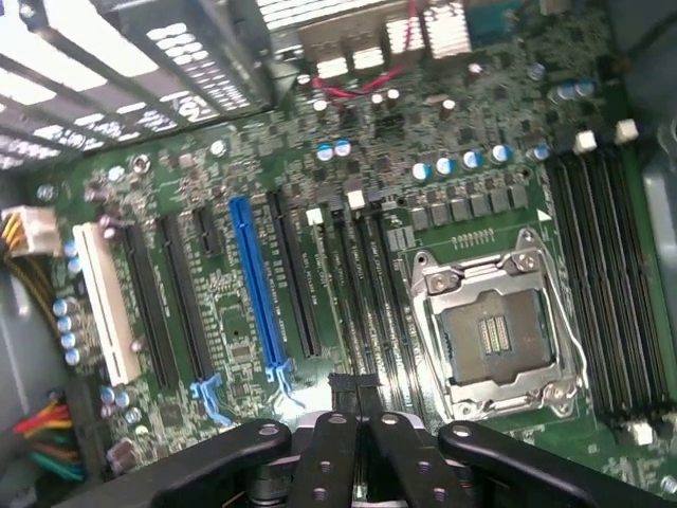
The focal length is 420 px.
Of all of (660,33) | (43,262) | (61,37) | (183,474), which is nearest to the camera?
(183,474)

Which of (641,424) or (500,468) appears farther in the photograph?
(641,424)

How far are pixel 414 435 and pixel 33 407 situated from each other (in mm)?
208

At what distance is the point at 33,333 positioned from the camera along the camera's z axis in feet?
0.720

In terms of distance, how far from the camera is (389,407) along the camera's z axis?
0.223 meters

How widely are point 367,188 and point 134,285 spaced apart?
0.133m

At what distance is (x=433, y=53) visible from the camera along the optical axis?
188 millimetres

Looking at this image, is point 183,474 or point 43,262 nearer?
point 183,474

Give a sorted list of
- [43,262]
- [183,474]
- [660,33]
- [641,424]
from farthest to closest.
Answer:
[43,262], [641,424], [660,33], [183,474]

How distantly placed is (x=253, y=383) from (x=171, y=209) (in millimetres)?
106

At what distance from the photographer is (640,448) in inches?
8.72

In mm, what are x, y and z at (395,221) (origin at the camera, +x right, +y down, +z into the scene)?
(30, -20, 221)

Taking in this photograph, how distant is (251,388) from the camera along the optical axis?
22.9cm

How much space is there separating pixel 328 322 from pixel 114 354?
114 millimetres

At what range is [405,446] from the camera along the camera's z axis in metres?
0.093

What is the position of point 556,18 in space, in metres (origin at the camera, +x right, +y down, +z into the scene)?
(0.104, -0.114, 0.196)

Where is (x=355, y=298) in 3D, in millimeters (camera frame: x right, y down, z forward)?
(10, 21, 222)

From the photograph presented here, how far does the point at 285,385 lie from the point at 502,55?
8.10 inches

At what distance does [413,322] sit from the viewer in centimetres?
22.2

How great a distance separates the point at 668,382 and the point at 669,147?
121 mm

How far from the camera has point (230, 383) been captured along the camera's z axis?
0.230 metres

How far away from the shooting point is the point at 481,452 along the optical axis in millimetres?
92

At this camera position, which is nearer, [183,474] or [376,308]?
[183,474]
